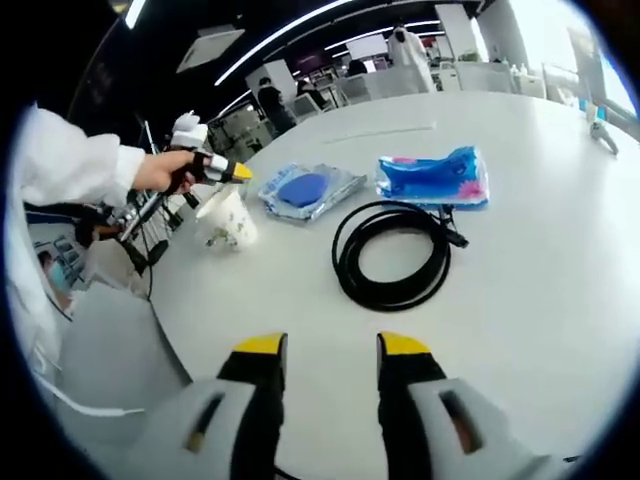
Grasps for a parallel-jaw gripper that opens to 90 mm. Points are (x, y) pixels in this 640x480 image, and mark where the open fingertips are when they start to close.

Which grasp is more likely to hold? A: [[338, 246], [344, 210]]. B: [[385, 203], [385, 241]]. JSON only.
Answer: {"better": "B", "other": "finger_hits_object"}

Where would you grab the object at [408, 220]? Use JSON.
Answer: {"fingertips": [[411, 237], [424, 206]]}

